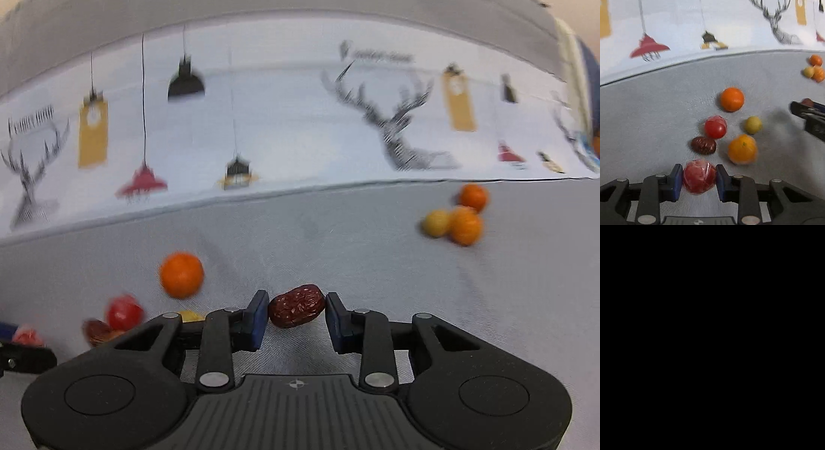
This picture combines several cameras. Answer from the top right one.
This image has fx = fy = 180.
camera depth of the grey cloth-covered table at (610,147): 203 millimetres
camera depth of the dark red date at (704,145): 220 millimetres
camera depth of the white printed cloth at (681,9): 339 millimetres
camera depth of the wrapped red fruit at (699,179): 126 millimetres
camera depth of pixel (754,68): 349 millimetres
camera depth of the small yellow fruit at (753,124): 249 millimetres
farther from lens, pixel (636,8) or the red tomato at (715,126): pixel (636,8)
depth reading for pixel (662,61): 313 millimetres
